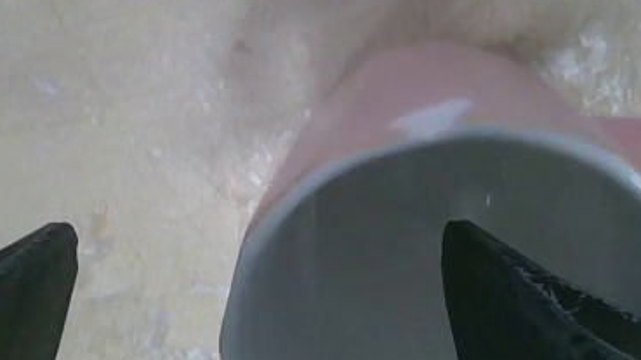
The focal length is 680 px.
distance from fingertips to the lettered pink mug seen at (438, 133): 58 mm
